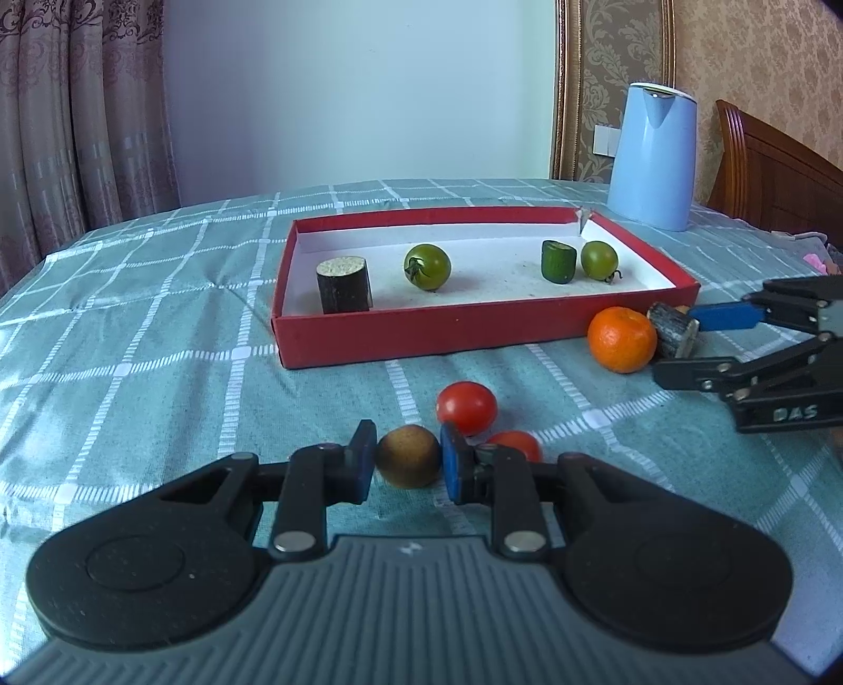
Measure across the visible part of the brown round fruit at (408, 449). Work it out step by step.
Physical size ≈ 2.5 cm
Edges: (408, 424), (408, 489)
Size in the image = 489 - 424 = 65 px
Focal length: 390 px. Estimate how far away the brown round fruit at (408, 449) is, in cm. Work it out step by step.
Distance = focal length · physical size / size in the image = 390 · 2.5 / 65 = 15.0 cm
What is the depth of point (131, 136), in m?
0.864
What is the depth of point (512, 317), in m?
0.226
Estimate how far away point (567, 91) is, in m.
0.882
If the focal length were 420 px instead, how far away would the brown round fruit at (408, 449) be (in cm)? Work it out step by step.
Distance = focal length · physical size / size in the image = 420 · 2.5 / 65 = 16.2 cm
